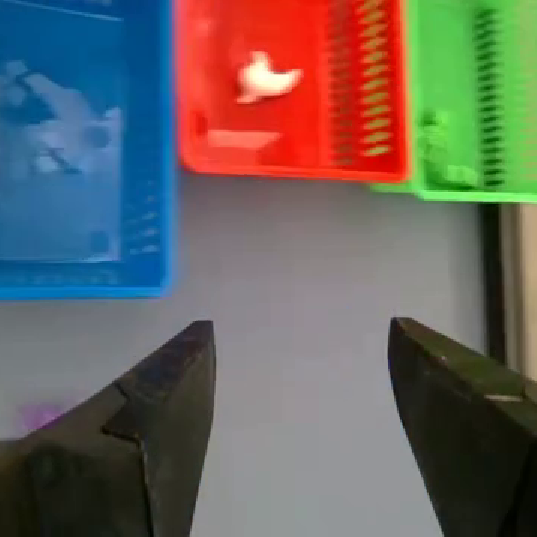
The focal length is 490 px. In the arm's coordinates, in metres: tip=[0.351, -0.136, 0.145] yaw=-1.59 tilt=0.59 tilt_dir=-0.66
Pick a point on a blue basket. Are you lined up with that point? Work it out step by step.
Blue basket: at (38, 221)
Where the gripper would land: (165, 332)
Error right in the image ~ -0.061 m
Error up in the image ~ 0.051 m
Image right, in the arm's axes = (cos(yaw), sin(yaw)) = (cos(-1.59), sin(-1.59)) = (-0.019, -1.000)
Image up, in the arm's axes = (-sin(yaw), cos(yaw)) = (1.000, -0.019)
Move = error right * image right + error up * image up = -0.061 * (-0.019, -1.000) + 0.051 * (1.000, -0.019) = (0.052, 0.060) m
Target = tip + move = (0.351, -0.136) + (0.052, 0.060) = (0.403, -0.076) m
Distance to move = sqrt(0.052**2 + 0.060**2) = 0.079 m
Lined up (within 0.02 m)? 0.079 >= 0.02, so no
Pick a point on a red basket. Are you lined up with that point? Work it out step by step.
Red basket: at (321, 132)
Where the gripper would land: (165, 332)
Error right in the image ~ 0.086 m
Error up in the image ~ 0.114 m
Image right, in the arm's axes = (cos(yaw), sin(yaw)) = (cos(-1.59), sin(-1.59)) = (-0.019, -1.000)
Image up, in the arm's axes = (-sin(yaw), cos(yaw)) = (1.000, -0.019)
Move = error right * image right + error up * image up = 0.086 * (-0.019, -1.000) + 0.114 * (1.000, -0.019) = (0.112, -0.088) m
Target = tip + move = (0.351, -0.136) + (0.112, -0.088) = (0.463, -0.224) m
Distance to move = sqrt(0.112**2 + (-0.088)**2) = 0.142 m
Lined up (within 0.02 m)? 0.142 >= 0.02, so no
